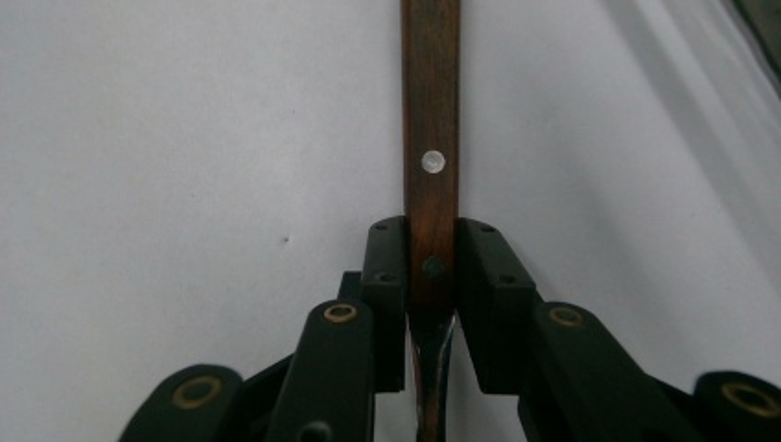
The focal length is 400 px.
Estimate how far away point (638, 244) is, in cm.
11.0
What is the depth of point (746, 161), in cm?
11.4
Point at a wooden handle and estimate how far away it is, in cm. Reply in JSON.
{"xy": [426, 209], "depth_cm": 8.6}
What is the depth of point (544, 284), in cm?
11.0
